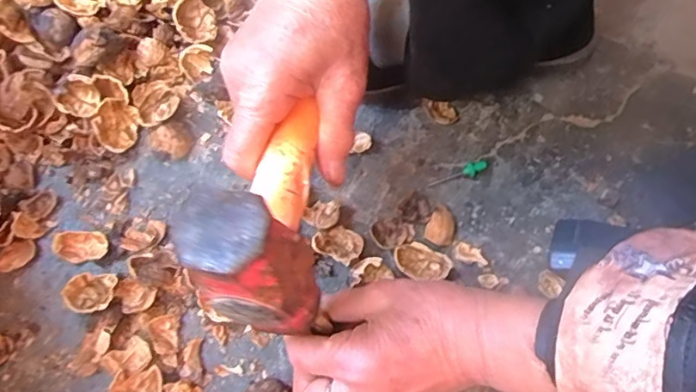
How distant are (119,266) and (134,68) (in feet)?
0.460

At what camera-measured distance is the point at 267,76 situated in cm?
25.1

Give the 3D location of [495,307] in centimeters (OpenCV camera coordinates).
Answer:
(7.1, 5.3, 26.7)

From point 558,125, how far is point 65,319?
1.131 ft

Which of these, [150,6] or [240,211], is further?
[150,6]

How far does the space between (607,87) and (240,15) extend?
273mm

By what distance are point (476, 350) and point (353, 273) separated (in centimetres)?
9.7

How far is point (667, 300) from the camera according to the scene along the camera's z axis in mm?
200

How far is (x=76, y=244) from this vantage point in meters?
0.349

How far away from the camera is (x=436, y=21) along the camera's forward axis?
276 millimetres

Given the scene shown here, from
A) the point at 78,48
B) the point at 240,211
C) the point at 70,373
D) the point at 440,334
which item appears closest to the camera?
the point at 240,211

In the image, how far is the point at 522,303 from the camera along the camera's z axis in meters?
0.259

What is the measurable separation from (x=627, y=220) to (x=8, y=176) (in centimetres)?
40.6

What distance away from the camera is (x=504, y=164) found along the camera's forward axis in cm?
37.6

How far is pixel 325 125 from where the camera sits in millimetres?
279

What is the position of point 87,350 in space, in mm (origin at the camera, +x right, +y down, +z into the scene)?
(-153, 90, 326)

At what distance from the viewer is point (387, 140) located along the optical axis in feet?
1.259

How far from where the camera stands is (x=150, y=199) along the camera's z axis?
1.196 ft

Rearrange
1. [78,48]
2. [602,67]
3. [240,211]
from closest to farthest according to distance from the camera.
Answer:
[240,211]
[78,48]
[602,67]

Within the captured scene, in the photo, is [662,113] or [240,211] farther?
[662,113]

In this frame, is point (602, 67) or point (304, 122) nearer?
point (304, 122)

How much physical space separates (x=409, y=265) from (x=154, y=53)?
0.228 metres

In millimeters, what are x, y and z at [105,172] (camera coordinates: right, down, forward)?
(-162, -16, 371)
